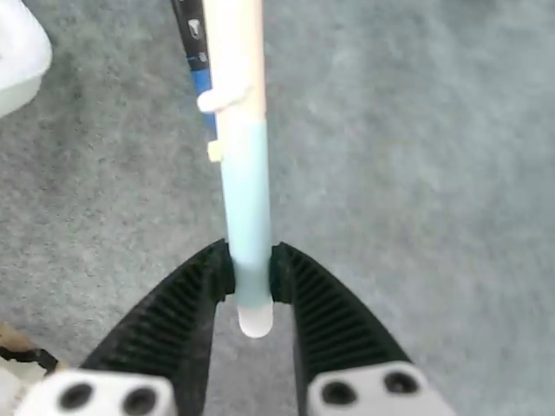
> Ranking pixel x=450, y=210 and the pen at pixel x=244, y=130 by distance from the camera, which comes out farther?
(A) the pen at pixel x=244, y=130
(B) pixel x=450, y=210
B
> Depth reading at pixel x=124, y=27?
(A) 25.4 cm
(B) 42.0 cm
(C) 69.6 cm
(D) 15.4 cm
D
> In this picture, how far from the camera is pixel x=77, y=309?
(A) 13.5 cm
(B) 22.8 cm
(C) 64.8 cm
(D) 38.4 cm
B
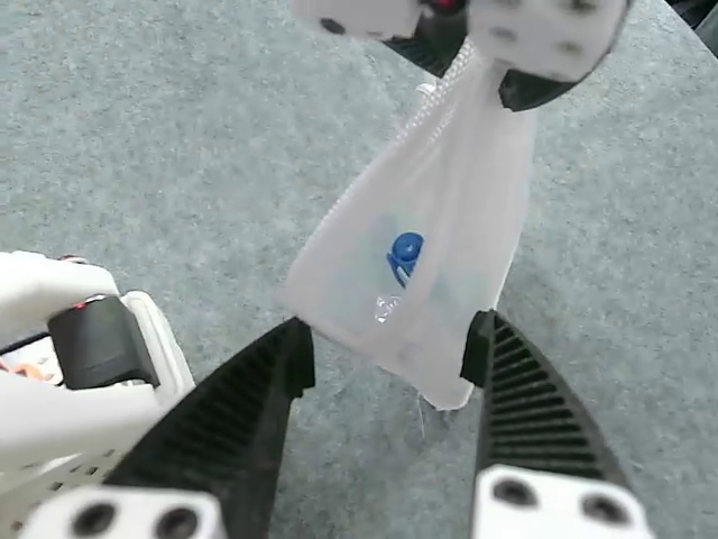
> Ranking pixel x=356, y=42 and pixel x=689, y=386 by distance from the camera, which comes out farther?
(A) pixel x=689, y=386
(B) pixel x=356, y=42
B
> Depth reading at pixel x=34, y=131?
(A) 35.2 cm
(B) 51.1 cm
A
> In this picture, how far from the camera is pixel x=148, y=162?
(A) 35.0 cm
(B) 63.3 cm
A
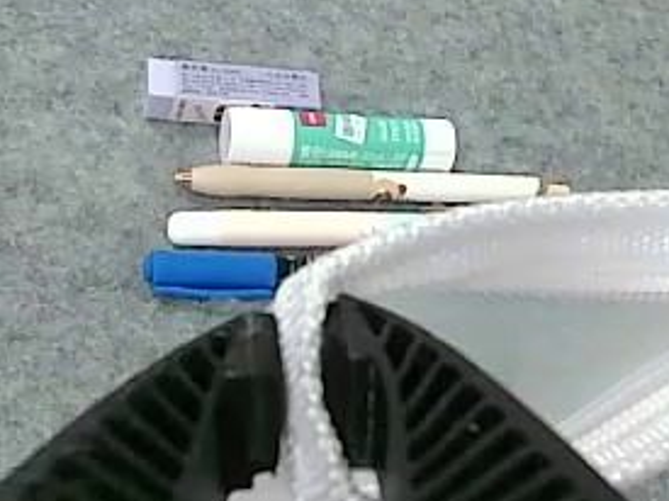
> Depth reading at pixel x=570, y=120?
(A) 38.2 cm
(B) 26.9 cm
A
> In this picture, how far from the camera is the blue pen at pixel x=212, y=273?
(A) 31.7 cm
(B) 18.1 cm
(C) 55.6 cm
A
